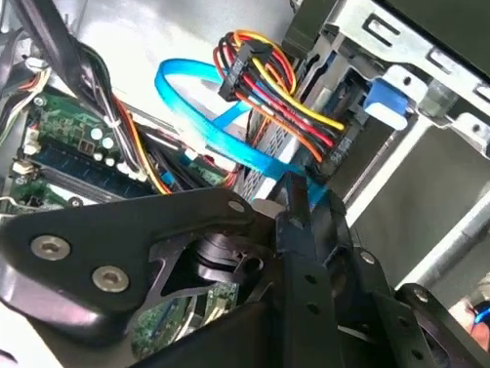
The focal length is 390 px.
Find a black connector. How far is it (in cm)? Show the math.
Pixel: (254, 49)
Edge pixels: (229, 101), (260, 42)
Size in the image = sqrt((260 - 229)**2 + (101 - 42)**2) = 67 px
Actual size ~ 2.5 cm
Depth = focal length * actual size / size in the image = 390 * 2.5 / 67 = 14.6 cm
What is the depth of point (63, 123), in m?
0.285
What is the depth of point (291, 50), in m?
0.122
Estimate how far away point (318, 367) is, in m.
0.067
